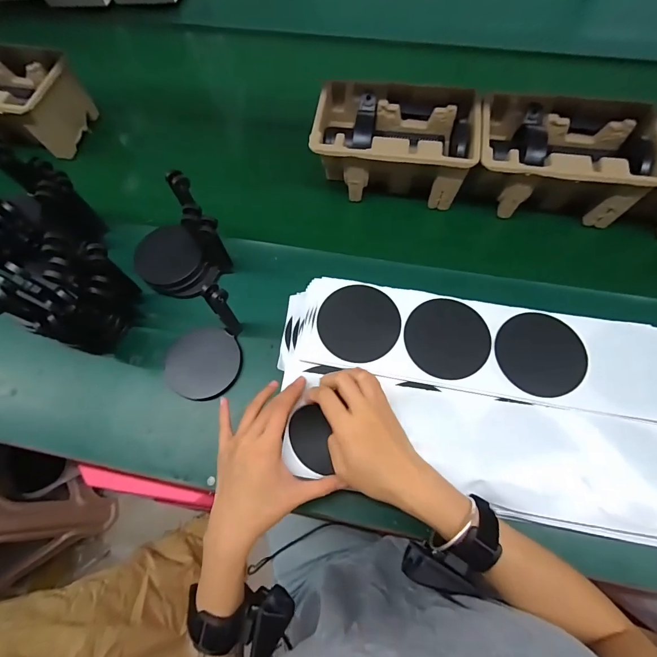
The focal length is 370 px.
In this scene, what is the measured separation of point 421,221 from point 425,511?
17.05 inches

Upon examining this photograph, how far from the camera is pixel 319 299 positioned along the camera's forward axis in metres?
0.445

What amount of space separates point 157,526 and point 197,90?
49.41 inches

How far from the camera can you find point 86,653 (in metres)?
0.668

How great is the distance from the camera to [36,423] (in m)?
0.486

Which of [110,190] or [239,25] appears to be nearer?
[110,190]

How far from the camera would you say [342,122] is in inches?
22.54

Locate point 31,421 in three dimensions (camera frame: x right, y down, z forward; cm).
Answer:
(-38.7, 12.1, 48.6)

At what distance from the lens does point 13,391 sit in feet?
1.649

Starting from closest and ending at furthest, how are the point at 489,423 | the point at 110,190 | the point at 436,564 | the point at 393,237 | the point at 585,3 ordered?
the point at 436,564 → the point at 489,423 → the point at 393,237 → the point at 110,190 → the point at 585,3

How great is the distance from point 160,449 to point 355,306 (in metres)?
0.301

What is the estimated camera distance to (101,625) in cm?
69.9

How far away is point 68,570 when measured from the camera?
112.4 centimetres

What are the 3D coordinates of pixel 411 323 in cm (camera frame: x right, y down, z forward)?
(9.5, -0.5, 42.6)

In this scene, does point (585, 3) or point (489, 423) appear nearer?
point (489, 423)

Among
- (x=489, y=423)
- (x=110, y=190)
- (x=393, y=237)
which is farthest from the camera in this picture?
(x=110, y=190)

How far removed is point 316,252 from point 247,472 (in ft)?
1.063

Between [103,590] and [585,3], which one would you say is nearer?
[103,590]

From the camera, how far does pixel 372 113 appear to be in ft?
1.752

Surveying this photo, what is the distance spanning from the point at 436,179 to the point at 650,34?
0.797m

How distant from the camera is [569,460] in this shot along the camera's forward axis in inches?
14.66

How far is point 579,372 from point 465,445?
0.476ft

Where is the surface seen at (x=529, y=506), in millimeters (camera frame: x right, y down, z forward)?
(196, 174, 363)
